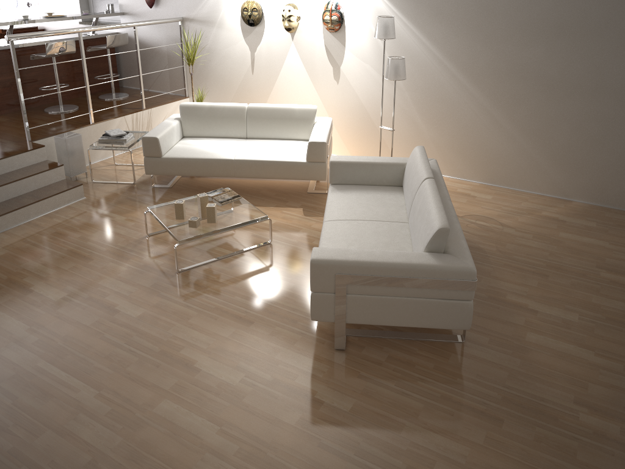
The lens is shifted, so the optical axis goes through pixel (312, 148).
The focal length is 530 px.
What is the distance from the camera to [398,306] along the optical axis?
2943 mm

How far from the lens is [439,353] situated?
10.0 feet

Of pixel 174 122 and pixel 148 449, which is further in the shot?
pixel 174 122

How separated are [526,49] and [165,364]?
3.99 m

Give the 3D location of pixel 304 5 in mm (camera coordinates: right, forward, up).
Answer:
(-92, 5950, 1593)

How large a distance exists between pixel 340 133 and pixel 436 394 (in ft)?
12.2

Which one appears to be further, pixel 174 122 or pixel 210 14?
pixel 210 14

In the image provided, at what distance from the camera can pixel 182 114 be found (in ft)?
18.5

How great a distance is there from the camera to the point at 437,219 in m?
3.03

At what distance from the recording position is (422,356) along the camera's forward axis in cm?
303

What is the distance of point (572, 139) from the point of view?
4913mm

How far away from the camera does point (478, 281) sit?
12.3ft

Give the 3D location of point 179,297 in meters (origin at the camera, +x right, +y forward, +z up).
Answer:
(-0.89, 3.58, -0.99)

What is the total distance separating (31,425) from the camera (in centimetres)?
257

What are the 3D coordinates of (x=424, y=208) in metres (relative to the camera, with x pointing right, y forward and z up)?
(0.69, 3.30, -0.37)

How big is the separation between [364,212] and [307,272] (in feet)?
1.95

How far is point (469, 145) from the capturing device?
5.43m

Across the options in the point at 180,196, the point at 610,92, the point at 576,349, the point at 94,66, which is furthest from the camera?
the point at 94,66

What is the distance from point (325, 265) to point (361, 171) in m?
1.60

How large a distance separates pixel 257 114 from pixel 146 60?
8.92 feet

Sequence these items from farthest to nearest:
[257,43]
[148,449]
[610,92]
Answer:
[257,43] → [610,92] → [148,449]

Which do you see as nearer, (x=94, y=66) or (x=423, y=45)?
(x=423, y=45)

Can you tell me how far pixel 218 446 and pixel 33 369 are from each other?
121cm
